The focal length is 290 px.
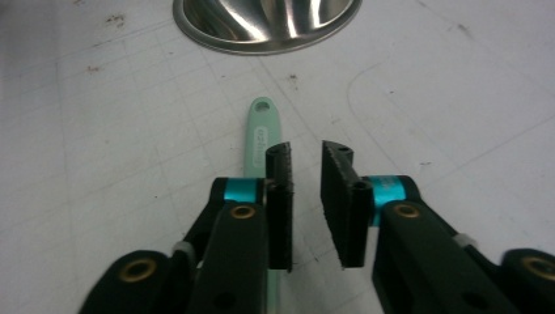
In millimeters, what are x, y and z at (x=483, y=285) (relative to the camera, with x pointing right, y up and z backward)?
(34, -21, -46)

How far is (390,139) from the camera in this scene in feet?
0.479

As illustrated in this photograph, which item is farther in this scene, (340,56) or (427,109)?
(340,56)

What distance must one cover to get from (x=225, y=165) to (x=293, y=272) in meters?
0.062

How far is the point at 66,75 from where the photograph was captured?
0.629 ft

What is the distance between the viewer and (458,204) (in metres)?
0.126

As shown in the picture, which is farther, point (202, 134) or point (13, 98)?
point (13, 98)

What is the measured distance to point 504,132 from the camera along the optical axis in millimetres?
143

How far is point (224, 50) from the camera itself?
19.2 cm

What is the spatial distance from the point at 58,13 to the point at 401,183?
0.294m

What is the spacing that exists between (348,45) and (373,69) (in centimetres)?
2.7

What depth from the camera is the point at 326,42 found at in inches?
7.45

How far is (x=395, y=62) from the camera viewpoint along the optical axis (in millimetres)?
175

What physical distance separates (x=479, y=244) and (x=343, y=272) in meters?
0.058

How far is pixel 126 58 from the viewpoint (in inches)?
7.74

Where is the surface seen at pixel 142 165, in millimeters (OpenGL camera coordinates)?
(-71, -5, -149)

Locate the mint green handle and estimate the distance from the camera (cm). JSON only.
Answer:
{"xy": [262, 131], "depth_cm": 14.6}

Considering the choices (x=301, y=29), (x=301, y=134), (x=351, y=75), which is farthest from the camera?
(x=301, y=29)
